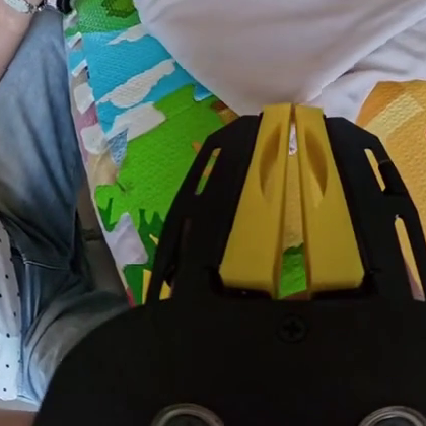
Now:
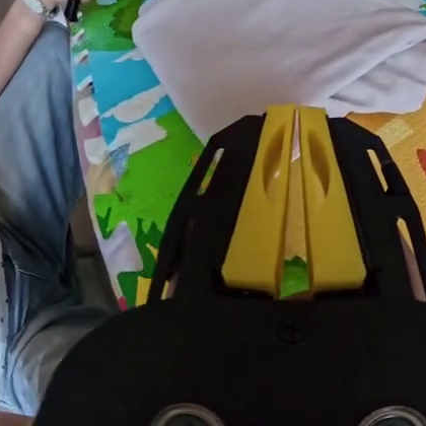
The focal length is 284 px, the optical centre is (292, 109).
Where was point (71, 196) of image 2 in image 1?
[75, 181]
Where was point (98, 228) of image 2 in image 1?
[101, 220]
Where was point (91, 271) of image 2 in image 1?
[101, 254]
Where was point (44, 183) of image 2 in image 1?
[47, 171]
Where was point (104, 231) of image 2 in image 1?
[107, 224]
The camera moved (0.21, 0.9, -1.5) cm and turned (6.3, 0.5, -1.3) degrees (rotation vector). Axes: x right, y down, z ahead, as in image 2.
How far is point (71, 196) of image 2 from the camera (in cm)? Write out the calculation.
Match in image 1: (75, 181)
Lens distortion: too large to triangulate
Estimated depth ≈ 50.3 cm
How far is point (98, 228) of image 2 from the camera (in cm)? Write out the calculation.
Match in image 1: (101, 220)
Lens distortion: too large to triangulate
Estimated depth ≈ 21.6 cm
